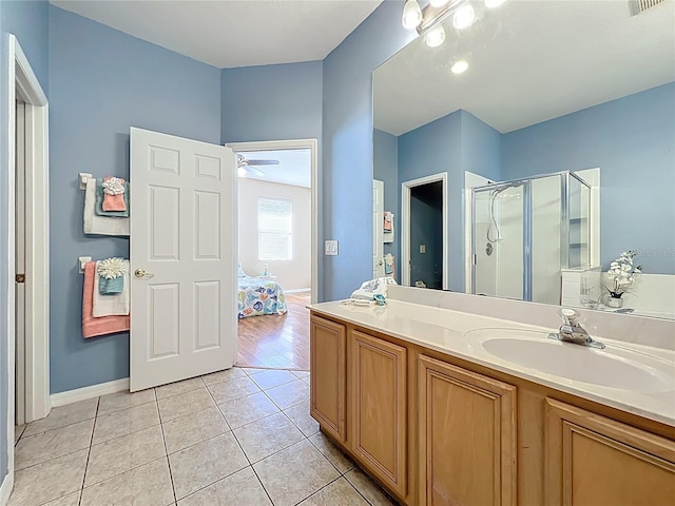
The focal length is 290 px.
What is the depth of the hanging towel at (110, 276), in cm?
210.0
